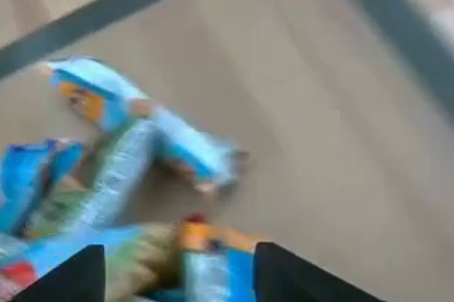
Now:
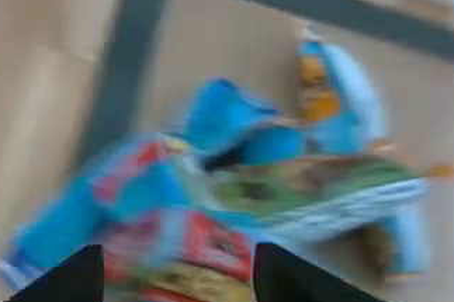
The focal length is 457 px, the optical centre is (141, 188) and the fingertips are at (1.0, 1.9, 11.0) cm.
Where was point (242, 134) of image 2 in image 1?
[36, 176]
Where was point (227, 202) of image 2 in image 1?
[36, 235]
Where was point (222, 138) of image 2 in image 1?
[24, 190]
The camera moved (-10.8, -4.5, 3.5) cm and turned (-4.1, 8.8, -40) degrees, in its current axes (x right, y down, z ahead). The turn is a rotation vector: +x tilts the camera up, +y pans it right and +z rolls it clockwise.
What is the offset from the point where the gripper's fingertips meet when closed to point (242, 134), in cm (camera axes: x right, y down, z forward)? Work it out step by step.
Same point in image 1: (36, 176)
Lens distortion: small
With the camera's turn undone = (36, 176) rotated by (4.1, -8.8, 40) degrees = (9, 52)
Parallax in x = 9 - 242 = -233 px
Pixels from centre = 9 - 141 = -132 px
Depth = (focal length × move right - pixels from centre × move ahead) / parallax = (457 × (-10.8) - (-132) × 3.5) / (-233) = (-4935.6 - (-462)) / (-233) = -4473.6 / (-233) = 19.2 cm
Right of the camera = (x - centre x) × depth / focal length = (242 - 141) × 19.2 / 457 = 4.2 cm
Down from the camera = (y - centre y) × depth / focal length = (134 - 188) × 19.2 / 457 = -2.3 cm
From the fingertips = (right, down, depth) - fingertips = (4.2, -2.3, 19.2) - (1.0, 1.9, 11.0) = (3.2, -4.2, 8.2) cm
Between the fingers? no
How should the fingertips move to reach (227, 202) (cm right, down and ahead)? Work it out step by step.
Same point in image 1: (36, 235)
Lens distortion: small
With the camera's turn undone = (36, 235) rotated by (4.1, -8.8, 40) degrees = (-31, 99)
Parallax in x = -31 - 227 = -258 px
Pixels from centre = -31 - 141 = -172 px
Depth = (focal length × move right - pixels from centre × move ahead) / parallax = (457 × (-10.8) - (-172) × 3.5) / (-258) = (-4935.6 - (-602)) / (-258) = -4333.6 / (-258) = 16.8 cm
Right of the camera = (x - centre x) × depth / focal length = (227 - 141) × 16.8 / 457 = 3.2 cm
Down from the camera = (y - centre y) × depth / focal length = (202 - 188) × 16.8 / 457 = 0.5 cm
From the fingertips = (right, down, depth) - fingertips = (3.2, 0.5, 16.8) - (1.0, 1.9, 11.0) = (2.2, -1.4, 5.8) cm
Between the fingers? no
